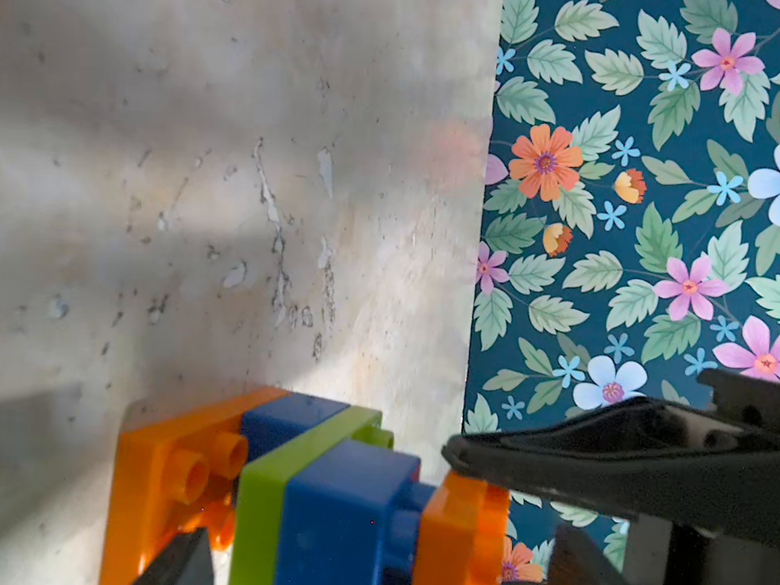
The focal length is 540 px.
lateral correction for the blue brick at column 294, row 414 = left
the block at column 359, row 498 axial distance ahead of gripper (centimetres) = 0.6
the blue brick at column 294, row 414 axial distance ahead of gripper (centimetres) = 4.6
